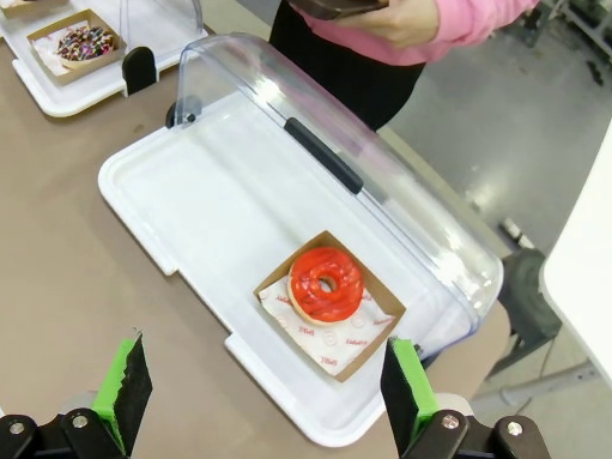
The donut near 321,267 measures 9.1 cm across.
